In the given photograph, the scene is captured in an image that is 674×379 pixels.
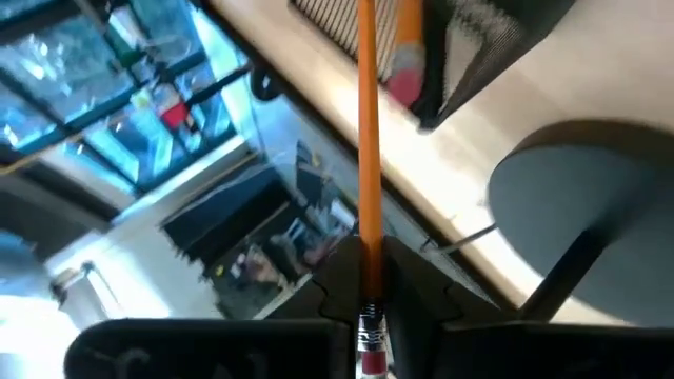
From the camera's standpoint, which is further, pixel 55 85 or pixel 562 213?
pixel 55 85

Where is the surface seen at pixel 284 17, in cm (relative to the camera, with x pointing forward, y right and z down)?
(39.3, -6.4, -20.3)

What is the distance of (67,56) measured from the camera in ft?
9.469

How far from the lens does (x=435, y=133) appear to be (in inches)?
12.44

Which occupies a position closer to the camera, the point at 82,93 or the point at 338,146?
the point at 338,146

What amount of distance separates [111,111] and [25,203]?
49.31 inches

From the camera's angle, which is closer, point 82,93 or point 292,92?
point 292,92

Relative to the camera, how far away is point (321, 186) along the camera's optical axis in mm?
3415

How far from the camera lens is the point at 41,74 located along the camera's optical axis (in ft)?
9.370

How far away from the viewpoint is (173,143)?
4087 mm

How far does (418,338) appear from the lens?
0.067 metres

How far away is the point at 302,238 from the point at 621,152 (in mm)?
3580

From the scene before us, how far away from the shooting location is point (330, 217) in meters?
3.754

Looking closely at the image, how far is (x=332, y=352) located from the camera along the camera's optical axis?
3.5 centimetres

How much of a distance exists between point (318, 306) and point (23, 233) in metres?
4.741

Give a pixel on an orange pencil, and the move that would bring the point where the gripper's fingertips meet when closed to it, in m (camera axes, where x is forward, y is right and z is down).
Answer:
(368,137), offset (0.008, -0.001, -0.038)

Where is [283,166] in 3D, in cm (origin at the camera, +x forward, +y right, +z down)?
(400.5, -65.9, -30.3)

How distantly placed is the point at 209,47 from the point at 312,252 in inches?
90.13
